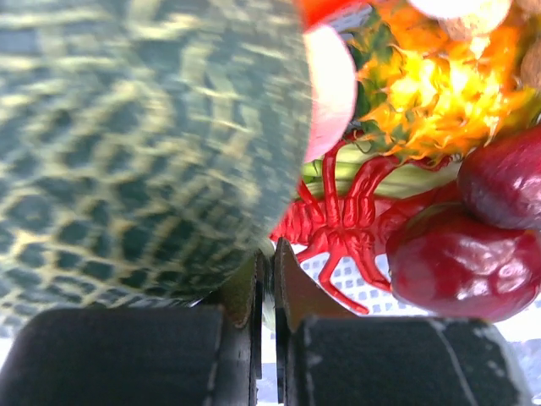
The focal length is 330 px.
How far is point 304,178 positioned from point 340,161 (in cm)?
3.2

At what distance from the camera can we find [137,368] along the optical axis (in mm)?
31

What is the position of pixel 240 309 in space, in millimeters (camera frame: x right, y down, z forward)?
(-8, 24, 75)

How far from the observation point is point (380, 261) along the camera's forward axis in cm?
27.6

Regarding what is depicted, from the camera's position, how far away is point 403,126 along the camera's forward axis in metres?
0.178

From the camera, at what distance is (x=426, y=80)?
0.160 m

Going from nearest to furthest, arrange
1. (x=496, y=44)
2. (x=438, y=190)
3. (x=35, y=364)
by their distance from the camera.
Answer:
(x=35, y=364) < (x=496, y=44) < (x=438, y=190)

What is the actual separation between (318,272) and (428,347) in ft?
0.882

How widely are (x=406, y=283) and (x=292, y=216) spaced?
0.111 meters

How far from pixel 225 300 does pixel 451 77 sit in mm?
148

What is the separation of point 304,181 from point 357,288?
10.8 cm

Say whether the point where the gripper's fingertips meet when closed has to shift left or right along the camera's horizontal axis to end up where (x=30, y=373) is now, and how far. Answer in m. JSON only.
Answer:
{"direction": "left", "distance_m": 0.021}

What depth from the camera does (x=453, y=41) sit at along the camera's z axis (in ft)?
0.492

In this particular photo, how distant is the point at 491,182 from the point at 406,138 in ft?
0.156

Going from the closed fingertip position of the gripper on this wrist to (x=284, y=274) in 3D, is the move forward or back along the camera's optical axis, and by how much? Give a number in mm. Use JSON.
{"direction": "back", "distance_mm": 49}

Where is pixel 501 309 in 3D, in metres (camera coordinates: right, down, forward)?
(0.127, 0.059, 0.184)

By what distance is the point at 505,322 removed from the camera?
238mm

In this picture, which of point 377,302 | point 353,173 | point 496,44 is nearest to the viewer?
point 496,44

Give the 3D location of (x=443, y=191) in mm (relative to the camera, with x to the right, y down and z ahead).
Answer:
(117, -9, 230)

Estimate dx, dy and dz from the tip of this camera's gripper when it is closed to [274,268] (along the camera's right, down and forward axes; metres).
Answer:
(0.001, 0.003, -0.039)

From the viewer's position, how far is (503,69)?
150 millimetres

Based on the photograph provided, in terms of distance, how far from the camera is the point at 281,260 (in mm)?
113

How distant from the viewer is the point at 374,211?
0.819ft

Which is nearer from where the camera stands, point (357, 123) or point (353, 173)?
point (357, 123)

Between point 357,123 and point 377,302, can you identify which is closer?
point 357,123

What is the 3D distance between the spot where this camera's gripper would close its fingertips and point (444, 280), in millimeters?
104
